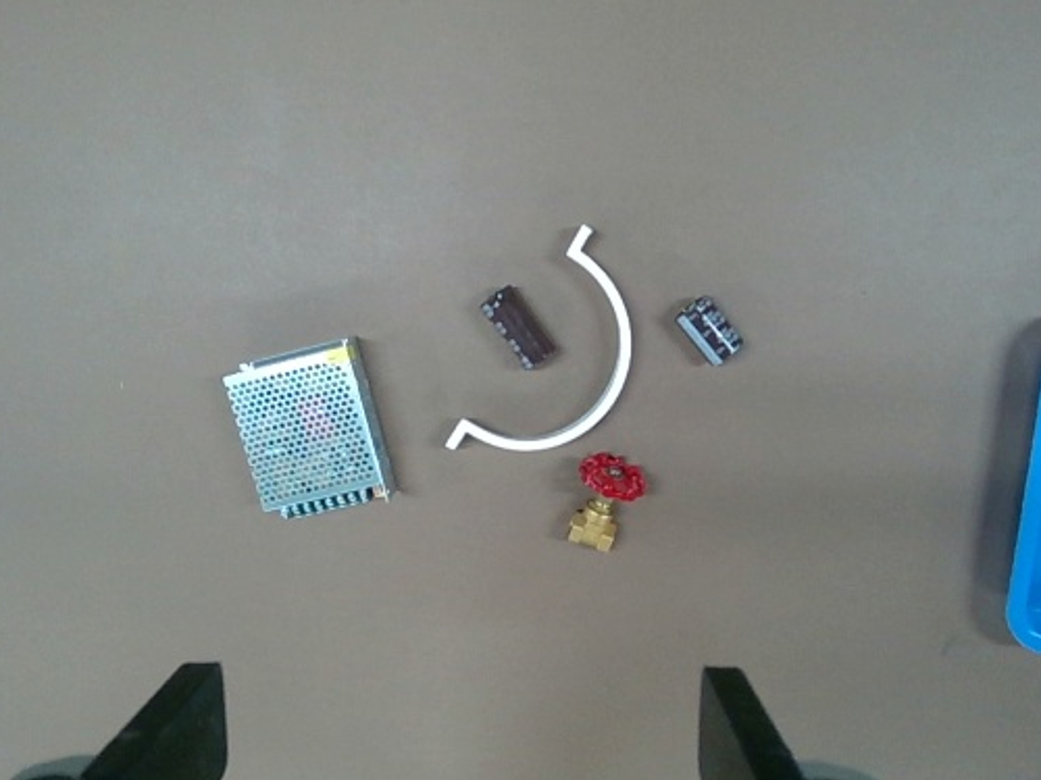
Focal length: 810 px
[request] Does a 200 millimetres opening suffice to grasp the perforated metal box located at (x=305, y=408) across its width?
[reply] yes
